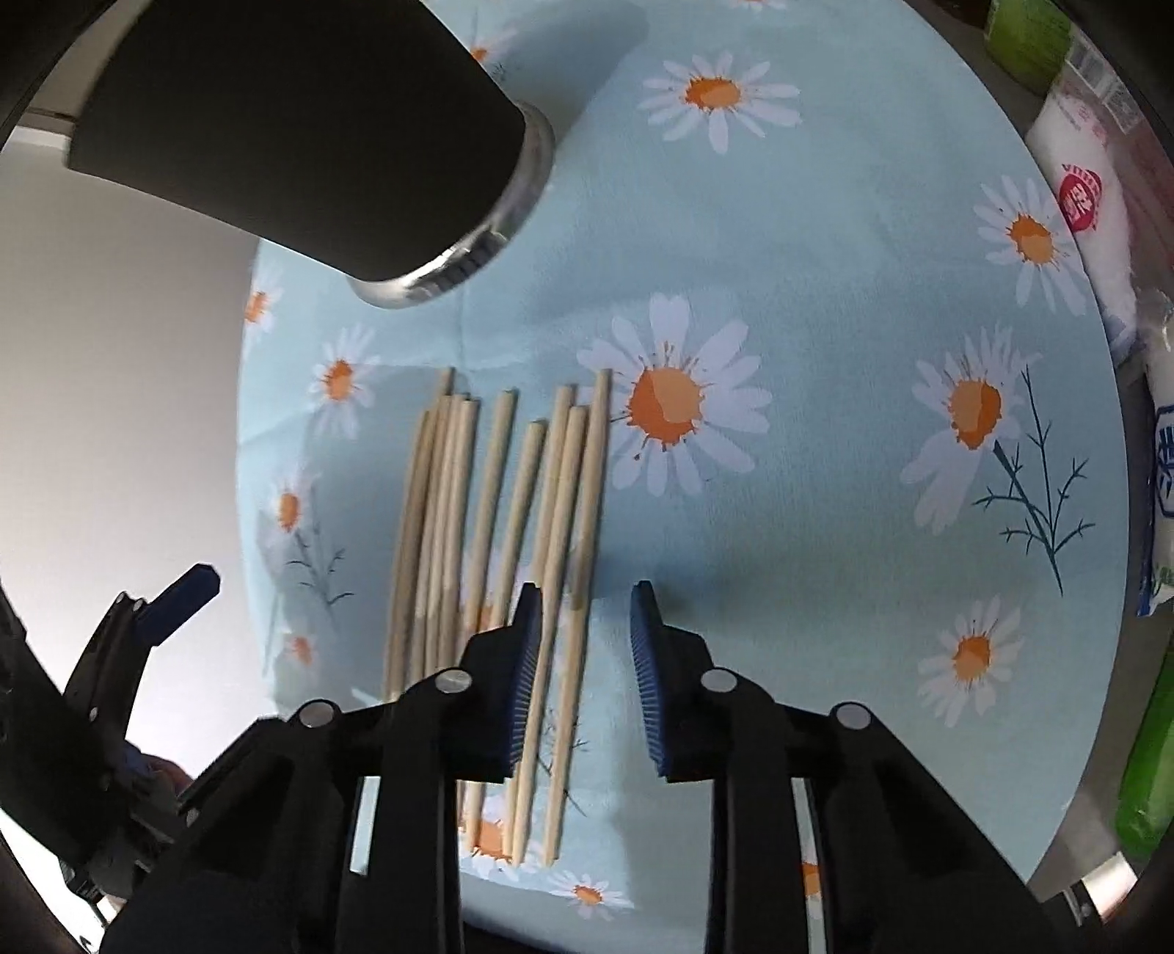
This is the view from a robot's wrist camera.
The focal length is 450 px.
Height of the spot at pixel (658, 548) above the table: 0.0 centimeters.
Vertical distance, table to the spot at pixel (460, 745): 7.6 centimeters.
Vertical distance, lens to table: 13.1 centimeters.
